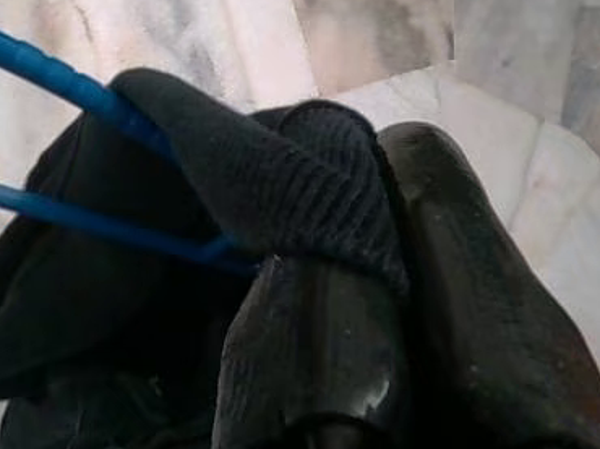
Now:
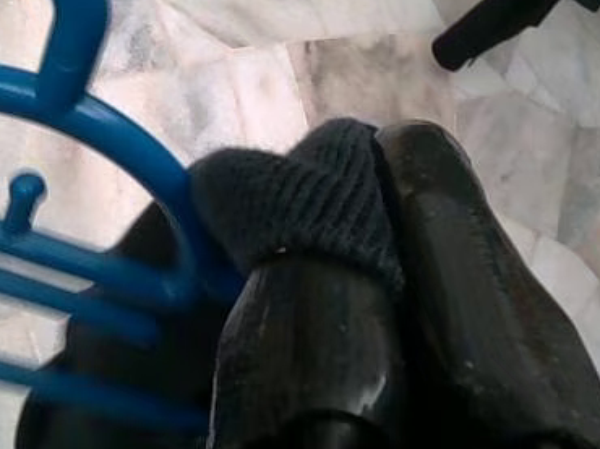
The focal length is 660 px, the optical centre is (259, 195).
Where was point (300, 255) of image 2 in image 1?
on the gripper
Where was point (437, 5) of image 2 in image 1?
out of view
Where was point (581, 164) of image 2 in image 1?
[585, 45]
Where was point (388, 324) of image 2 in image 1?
on the gripper
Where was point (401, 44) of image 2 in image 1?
out of view
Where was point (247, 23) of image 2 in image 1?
out of view
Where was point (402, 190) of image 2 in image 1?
on the gripper
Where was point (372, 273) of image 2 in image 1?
on the gripper
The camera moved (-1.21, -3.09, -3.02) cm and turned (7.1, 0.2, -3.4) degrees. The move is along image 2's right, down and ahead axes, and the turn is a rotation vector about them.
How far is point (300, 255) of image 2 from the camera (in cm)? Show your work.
In image 1: it moves with the camera, so can't triangulate
Depth ≈ 6.4 cm
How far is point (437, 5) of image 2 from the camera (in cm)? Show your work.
In image 1: out of view, so can't triangulate
Depth ≈ 134.9 cm
